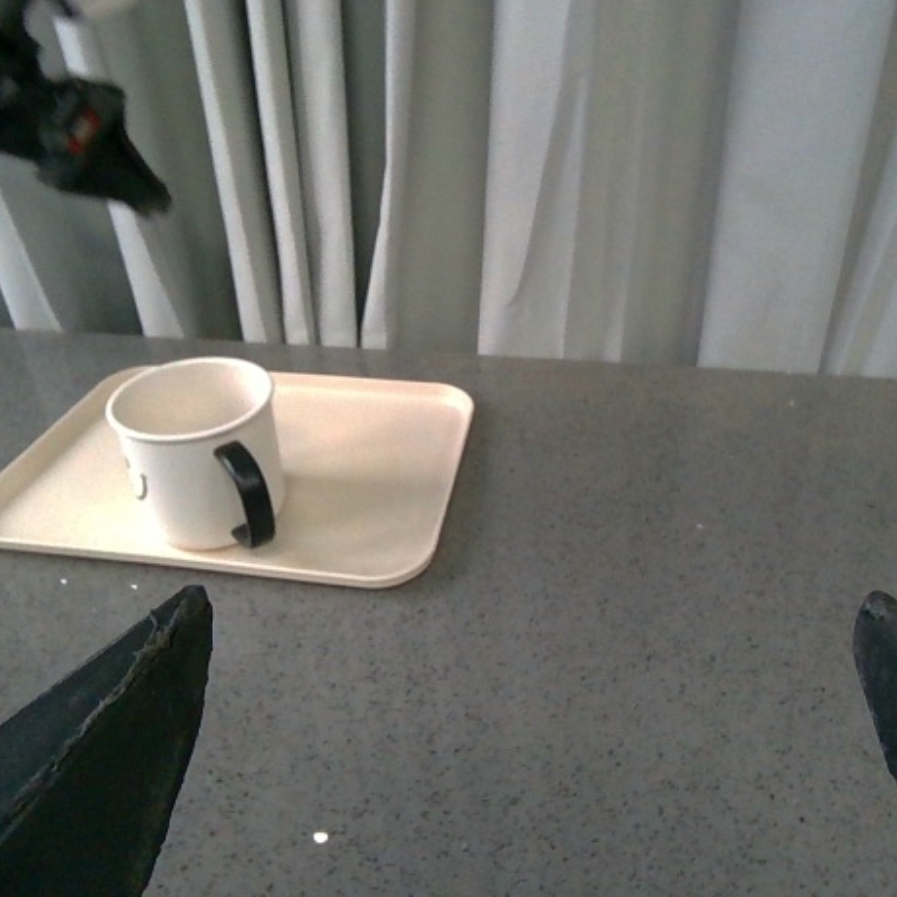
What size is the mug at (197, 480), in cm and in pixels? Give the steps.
Actual size ≈ 12.2 cm
Edge pixels: (185, 359), (205, 549)
Size in pixels = √((205 − 185)² + (549 − 359)²) = 191 px
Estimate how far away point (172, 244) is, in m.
0.706
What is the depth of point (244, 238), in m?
0.667
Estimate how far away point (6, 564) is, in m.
0.467
